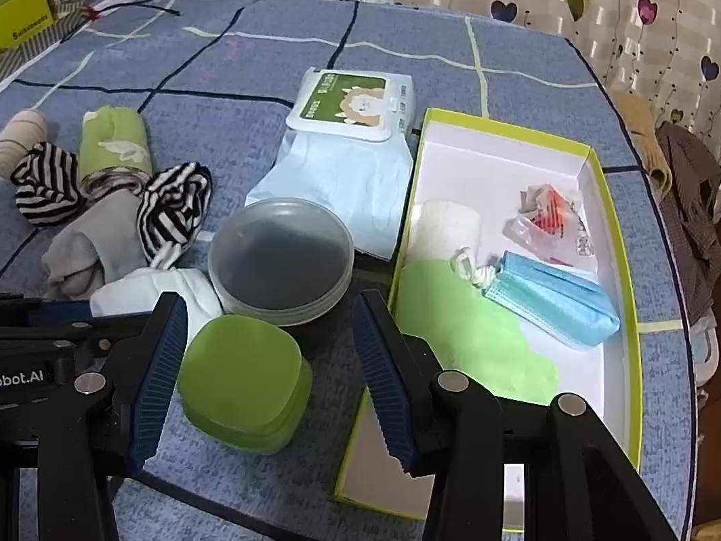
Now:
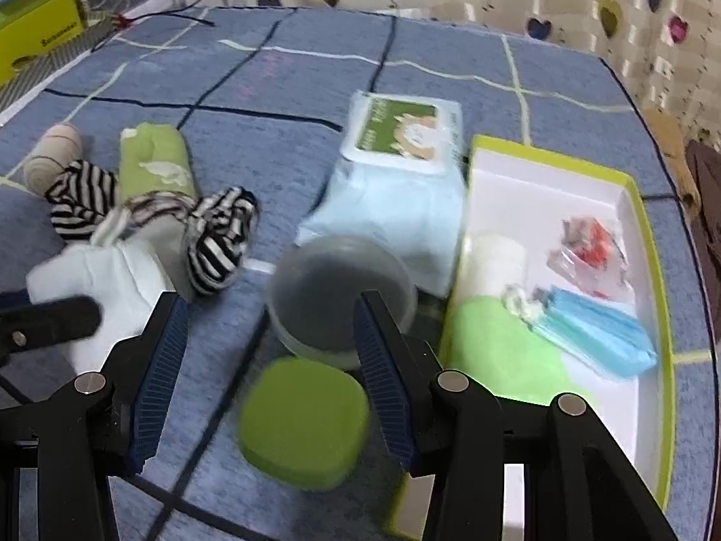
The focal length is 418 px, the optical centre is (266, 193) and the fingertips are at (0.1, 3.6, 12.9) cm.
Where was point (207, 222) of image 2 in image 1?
[160, 196]
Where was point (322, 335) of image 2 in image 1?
[262, 294]
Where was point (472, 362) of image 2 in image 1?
[422, 325]
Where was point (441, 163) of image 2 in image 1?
[387, 130]
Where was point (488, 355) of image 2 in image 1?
[439, 319]
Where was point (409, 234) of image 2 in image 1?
[353, 198]
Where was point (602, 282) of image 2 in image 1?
[559, 248]
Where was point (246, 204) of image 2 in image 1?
[201, 179]
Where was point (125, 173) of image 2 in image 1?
[84, 153]
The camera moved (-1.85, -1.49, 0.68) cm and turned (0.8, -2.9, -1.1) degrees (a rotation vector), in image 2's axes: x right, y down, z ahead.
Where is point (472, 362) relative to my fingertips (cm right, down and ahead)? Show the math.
Match in image 1: (422, 325)
Lens distortion: too large to triangulate
Depth by eye ~ 17.6 cm
Right of the camera ~ 10.2 cm
Down from the camera ~ 8.3 cm
Offset = (right, down, depth) - fingertips = (10.2, 8.3, 17.6) - (0.1, 3.6, 12.9) = (10.1, 4.7, 4.7) cm
Would the fingertips close on that exact spot? no
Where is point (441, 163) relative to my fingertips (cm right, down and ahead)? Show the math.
Match in image 1: (387, 130)
Lens distortion: too large to triangulate
Depth by eye ~ 22.4 cm
Right of the camera ~ 10.0 cm
Down from the camera ~ -1.7 cm
Offset = (right, down, depth) - fingertips = (10.0, -1.7, 22.4) - (0.1, 3.6, 12.9) = (9.9, -5.3, 9.5) cm
Would the fingertips close on that exact spot? no
